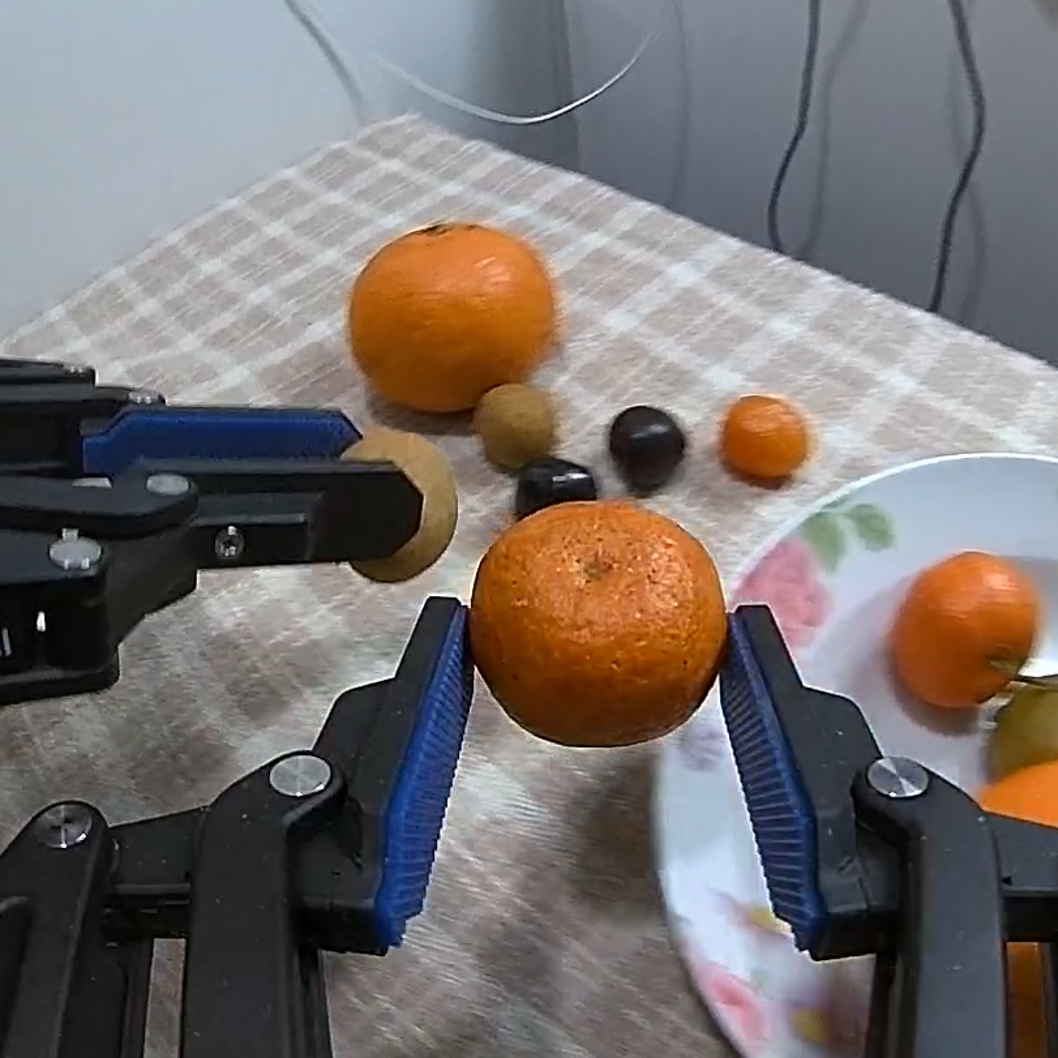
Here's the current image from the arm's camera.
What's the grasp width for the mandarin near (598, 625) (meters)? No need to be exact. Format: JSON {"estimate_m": 0.04}
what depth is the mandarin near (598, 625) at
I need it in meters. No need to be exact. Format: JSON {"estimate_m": 0.11}
